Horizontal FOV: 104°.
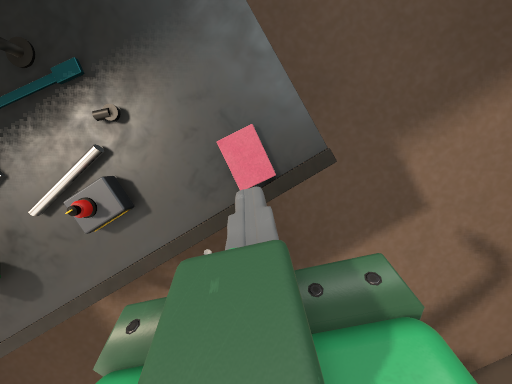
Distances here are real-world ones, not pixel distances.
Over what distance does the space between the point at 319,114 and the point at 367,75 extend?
363 millimetres

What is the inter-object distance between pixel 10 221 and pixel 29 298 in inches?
9.19

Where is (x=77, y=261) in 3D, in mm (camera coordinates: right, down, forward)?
(-508, 198, 573)

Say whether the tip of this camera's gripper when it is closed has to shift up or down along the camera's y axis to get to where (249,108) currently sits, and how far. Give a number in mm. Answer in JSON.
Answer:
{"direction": "up", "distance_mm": 218}

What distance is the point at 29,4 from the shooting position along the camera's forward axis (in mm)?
491

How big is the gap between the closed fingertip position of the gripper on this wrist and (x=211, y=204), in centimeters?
39.9

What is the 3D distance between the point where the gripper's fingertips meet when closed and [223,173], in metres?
0.38

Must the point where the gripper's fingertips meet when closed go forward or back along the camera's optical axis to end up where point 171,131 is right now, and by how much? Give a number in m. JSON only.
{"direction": "forward", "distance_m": 0.360}

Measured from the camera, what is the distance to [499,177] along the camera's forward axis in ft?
4.22

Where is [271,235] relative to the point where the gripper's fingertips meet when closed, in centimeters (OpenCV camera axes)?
(1.1, 1.3, -5.6)

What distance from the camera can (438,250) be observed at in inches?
53.47

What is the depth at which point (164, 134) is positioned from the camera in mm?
520

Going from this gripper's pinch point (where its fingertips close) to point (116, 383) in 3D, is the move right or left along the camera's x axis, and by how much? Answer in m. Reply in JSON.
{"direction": "left", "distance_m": 0.034}

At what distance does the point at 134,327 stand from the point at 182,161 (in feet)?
1.65

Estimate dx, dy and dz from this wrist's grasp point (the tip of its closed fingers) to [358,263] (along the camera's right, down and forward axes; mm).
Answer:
(37, 15, -91)

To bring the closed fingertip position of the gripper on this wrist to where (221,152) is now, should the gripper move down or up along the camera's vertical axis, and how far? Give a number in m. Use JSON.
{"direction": "up", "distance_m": 0.111}

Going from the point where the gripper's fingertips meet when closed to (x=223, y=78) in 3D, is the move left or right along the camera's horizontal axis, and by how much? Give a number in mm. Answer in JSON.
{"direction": "left", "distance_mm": 78}

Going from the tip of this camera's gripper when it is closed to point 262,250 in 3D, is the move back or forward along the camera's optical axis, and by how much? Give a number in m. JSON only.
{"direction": "back", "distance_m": 0.105}

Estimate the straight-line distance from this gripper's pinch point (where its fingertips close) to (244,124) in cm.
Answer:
39.6

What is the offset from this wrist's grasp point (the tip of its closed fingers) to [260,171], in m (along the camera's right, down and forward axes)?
(0.014, -0.060, 0.348)
